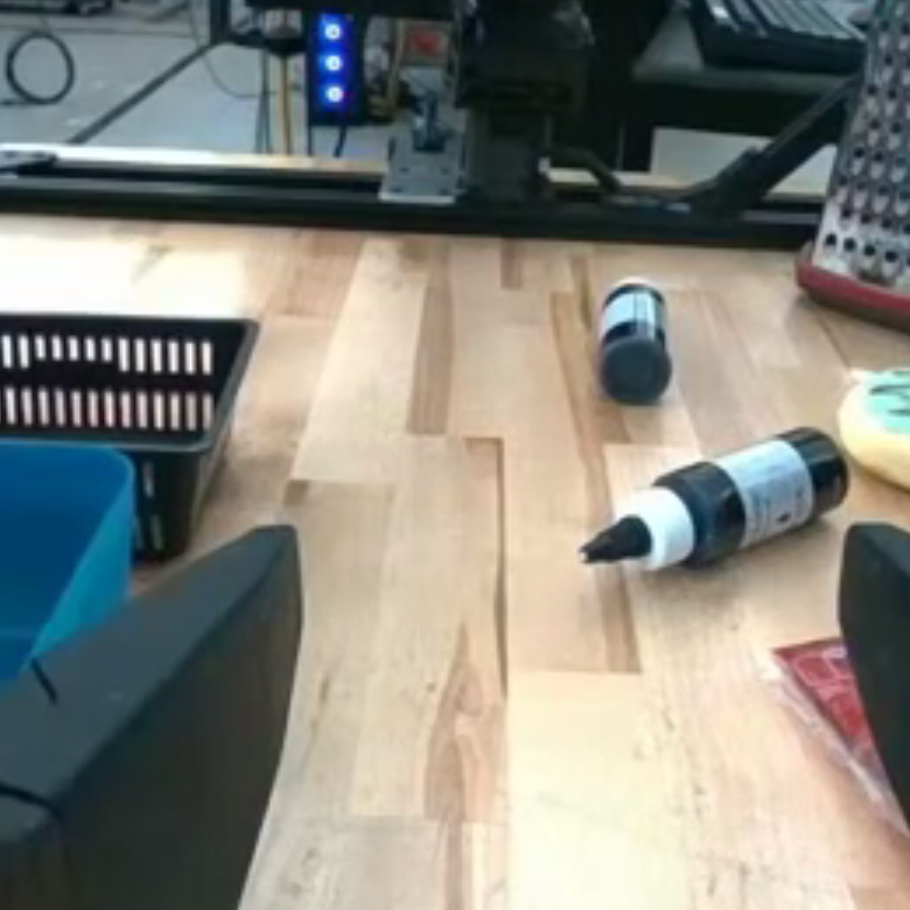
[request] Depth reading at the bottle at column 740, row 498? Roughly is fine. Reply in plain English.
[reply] 41 cm.
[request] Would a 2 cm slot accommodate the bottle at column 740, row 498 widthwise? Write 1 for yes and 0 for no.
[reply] 0
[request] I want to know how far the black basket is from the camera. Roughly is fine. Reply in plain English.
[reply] Somewhere near 47 cm.
